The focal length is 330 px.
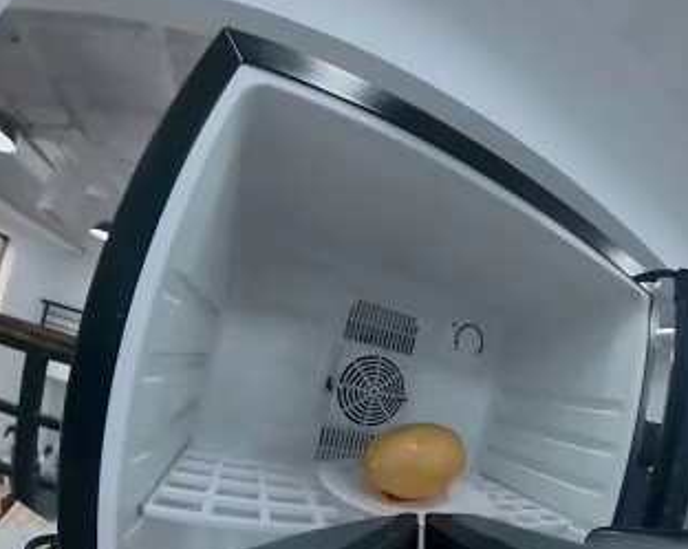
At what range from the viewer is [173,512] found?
6.00 inches

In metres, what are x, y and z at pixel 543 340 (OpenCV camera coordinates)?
(0.235, 0.072, 0.343)

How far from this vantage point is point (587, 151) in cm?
148.2

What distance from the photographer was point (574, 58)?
1.654 m

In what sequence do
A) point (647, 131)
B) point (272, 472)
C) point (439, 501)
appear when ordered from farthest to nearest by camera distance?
point (647, 131) > point (272, 472) > point (439, 501)

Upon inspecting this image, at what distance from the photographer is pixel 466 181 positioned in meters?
0.206

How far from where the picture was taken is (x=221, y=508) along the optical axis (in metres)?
0.171

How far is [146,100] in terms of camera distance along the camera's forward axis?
2039 millimetres

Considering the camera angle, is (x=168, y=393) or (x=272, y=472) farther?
(x=272, y=472)

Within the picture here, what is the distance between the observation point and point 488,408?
388 millimetres

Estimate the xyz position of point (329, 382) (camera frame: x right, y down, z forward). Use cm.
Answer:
(-1.8, 11.7, 35.5)

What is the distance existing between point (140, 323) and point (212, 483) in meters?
0.139

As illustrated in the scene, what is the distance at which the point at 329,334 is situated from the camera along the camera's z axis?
0.367m

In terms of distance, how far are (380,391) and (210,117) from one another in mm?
311

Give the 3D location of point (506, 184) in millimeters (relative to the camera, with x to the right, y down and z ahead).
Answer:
(106, -65, 210)

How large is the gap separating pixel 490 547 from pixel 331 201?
0.805 ft

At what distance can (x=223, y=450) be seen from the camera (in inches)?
12.07

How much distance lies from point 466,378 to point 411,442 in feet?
0.669

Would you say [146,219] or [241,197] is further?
[241,197]

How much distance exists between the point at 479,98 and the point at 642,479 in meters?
1.509

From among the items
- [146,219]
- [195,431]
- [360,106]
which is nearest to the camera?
[146,219]

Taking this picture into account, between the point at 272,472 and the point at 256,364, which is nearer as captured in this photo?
the point at 272,472

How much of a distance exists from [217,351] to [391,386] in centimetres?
19.5
